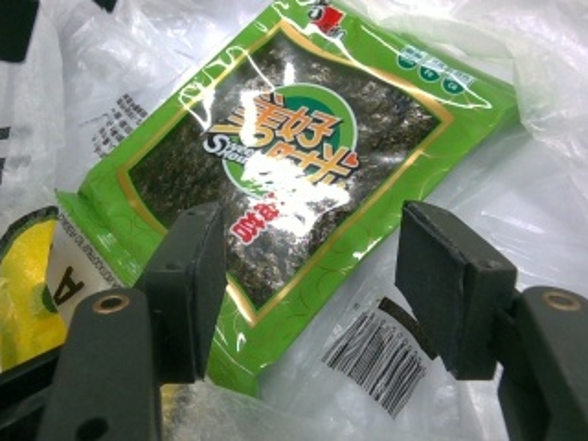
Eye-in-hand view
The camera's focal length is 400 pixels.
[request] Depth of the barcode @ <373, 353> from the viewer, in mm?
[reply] 125 mm.
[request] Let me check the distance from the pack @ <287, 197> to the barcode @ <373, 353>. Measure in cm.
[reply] 5.8 cm.
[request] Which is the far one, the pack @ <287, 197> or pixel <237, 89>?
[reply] Pixel <237, 89>.
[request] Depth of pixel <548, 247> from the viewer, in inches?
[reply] 5.0 in.
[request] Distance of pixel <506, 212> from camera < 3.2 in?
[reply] No.
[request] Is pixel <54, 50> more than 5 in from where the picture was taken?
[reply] Yes.
